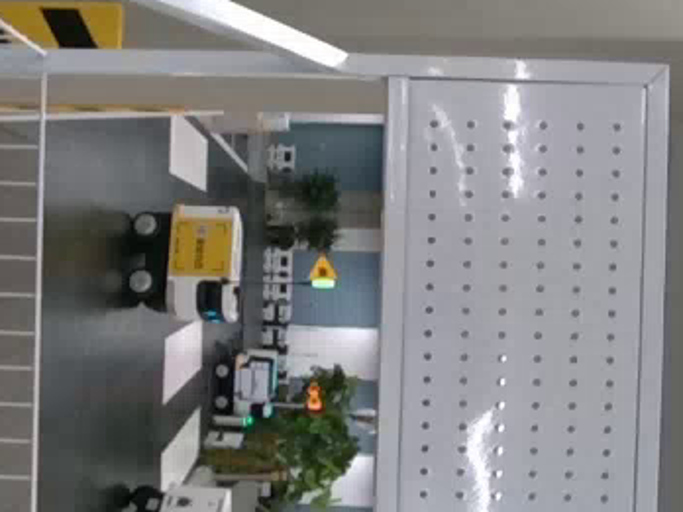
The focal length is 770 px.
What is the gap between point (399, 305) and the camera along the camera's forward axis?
54.3 cm

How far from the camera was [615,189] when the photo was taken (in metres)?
0.551

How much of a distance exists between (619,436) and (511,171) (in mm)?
198

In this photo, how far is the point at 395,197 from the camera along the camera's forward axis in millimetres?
541

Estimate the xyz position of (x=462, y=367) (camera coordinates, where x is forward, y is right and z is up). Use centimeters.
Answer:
(54.6, 8.2, -7.7)

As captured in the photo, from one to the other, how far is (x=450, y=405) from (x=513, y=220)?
0.442ft

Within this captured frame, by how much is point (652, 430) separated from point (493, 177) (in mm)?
208

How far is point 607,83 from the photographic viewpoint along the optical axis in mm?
550

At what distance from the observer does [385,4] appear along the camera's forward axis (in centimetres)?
154.6

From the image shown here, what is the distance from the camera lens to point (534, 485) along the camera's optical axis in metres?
0.550

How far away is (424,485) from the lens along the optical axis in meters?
0.545

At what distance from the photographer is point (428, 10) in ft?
5.079

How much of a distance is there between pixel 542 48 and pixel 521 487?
124.2 centimetres

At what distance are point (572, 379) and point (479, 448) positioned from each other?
0.079m

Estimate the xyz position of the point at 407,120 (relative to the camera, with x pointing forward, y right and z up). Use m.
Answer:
(0.542, 0.044, 0.094)

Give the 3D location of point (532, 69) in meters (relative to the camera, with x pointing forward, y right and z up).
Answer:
(0.547, 0.131, 0.129)

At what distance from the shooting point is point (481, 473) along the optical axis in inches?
21.56

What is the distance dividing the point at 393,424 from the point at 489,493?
82mm
